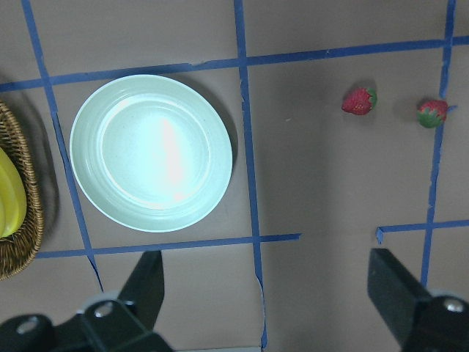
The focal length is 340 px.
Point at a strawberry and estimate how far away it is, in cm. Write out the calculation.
Position in the image: (359, 103)
Edges: (346, 97), (374, 104)
Size in the image = sqrt((374 - 346)**2 + (104 - 97)**2) = 29 px
True size ~ 3.3 cm
Depth = focal length * true size / size in the image = 340 * 3.3 / 29 = 38.7 cm
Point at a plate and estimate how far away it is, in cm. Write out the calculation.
Position in the image: (152, 155)
Edges: (70, 153), (231, 153)
Size in the image = 231 - 70 = 161 px
True size ~ 19.7 cm
Depth = focal length * true size / size in the image = 340 * 19.7 / 161 = 41.6 cm
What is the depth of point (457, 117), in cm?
42.4
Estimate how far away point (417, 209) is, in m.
0.465
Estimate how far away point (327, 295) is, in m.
0.510
